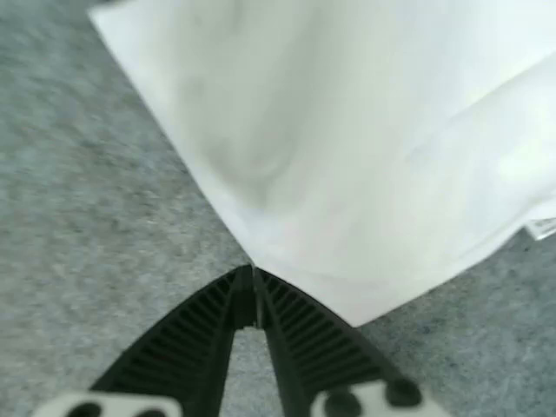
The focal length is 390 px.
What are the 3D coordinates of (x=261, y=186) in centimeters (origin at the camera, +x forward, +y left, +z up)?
(17.1, 0.7, 1.0)

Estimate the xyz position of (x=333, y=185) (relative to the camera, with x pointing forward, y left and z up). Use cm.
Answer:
(17.1, -2.5, 1.1)

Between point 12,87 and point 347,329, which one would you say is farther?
point 12,87

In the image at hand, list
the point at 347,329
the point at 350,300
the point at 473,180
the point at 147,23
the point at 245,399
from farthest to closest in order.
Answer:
the point at 245,399, the point at 350,300, the point at 473,180, the point at 147,23, the point at 347,329

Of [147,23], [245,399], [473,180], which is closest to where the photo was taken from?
[147,23]

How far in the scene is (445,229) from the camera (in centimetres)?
17.8

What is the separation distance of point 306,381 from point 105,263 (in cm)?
13.3

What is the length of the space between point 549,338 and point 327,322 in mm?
163

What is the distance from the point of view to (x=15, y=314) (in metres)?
0.194

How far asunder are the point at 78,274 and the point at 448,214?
173 mm

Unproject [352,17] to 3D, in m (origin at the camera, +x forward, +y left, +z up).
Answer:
(0.147, -0.028, 0.072)

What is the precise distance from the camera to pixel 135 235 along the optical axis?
0.588ft

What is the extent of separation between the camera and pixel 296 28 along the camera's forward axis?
0.487 ft

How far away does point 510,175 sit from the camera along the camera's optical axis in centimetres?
17.0

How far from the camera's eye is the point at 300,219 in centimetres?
17.6

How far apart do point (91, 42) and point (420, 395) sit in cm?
15.9

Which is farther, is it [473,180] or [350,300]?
[350,300]

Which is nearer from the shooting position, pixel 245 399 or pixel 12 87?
pixel 12 87

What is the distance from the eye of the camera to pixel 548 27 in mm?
148

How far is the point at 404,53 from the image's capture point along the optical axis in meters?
0.152

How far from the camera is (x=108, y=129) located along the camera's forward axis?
6.39 inches

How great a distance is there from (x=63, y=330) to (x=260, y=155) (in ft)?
0.439

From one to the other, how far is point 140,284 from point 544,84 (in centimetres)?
19.5
